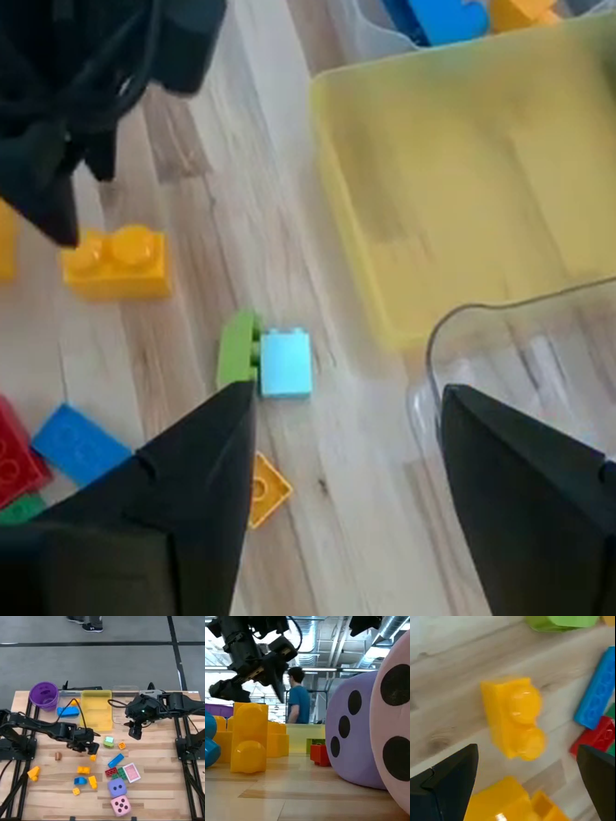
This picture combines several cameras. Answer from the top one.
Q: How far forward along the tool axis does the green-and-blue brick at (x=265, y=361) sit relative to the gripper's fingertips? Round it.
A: Estimated 25 cm.
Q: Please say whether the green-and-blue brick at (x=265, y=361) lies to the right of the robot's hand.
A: No.
